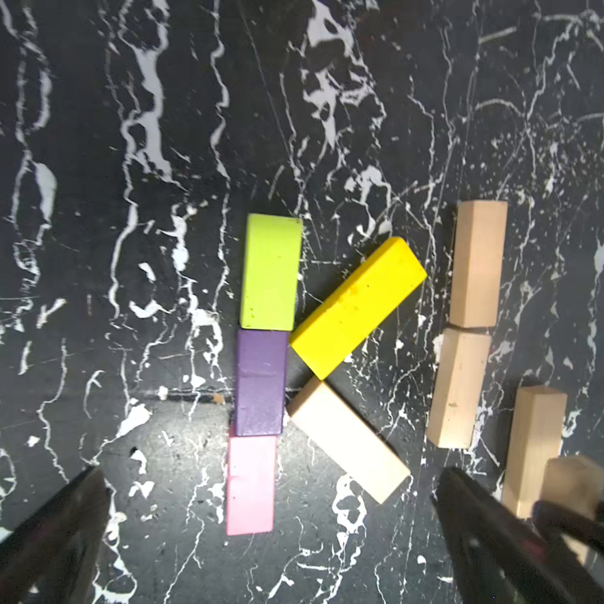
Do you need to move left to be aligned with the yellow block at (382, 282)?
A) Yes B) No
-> B) No
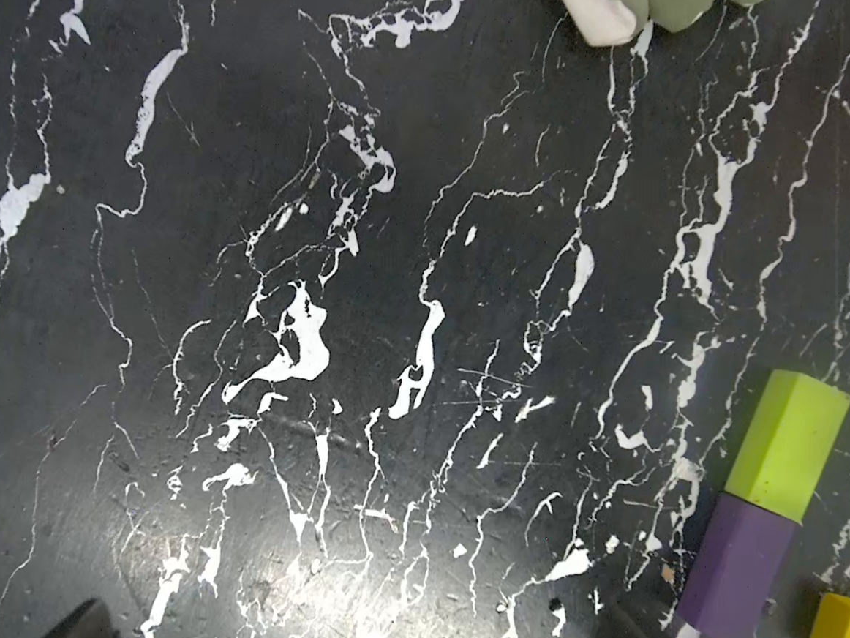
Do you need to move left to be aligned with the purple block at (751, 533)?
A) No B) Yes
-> A) No
